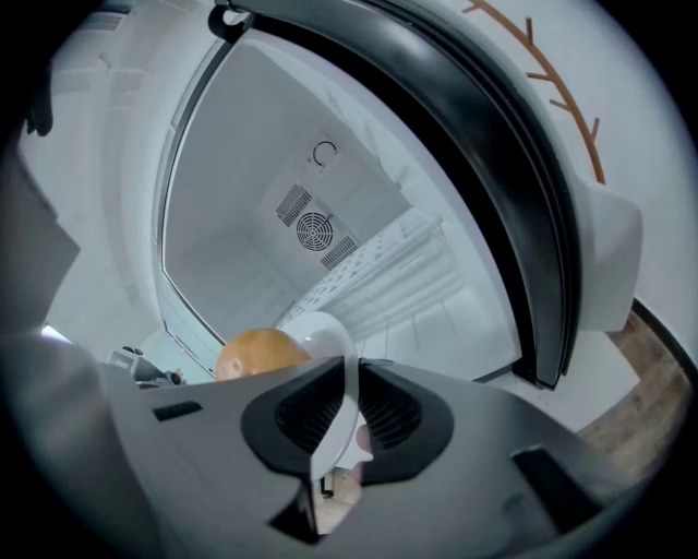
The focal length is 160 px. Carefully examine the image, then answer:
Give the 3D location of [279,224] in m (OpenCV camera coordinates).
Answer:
(-0.158, -0.115, 0.345)

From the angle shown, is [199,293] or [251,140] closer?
[251,140]

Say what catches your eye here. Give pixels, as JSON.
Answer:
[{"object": "food", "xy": [259, 355]}]

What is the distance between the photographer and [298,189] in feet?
0.985

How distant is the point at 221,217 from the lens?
10.02 inches

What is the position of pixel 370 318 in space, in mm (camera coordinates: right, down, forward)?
(51, 107, 404)

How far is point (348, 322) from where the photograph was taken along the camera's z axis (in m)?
0.432

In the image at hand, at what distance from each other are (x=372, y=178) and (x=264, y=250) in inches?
11.93

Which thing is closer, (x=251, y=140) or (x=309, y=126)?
(x=251, y=140)

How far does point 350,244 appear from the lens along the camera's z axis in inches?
13.11

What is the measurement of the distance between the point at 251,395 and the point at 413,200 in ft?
0.750

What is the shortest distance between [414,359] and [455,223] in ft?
0.709

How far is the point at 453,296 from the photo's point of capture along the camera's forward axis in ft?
0.873

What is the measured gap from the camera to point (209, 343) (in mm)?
1577

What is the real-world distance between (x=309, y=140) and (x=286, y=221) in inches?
6.70

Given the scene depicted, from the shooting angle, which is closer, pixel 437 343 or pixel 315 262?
pixel 437 343

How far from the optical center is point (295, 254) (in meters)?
0.374

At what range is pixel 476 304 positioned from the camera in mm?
215
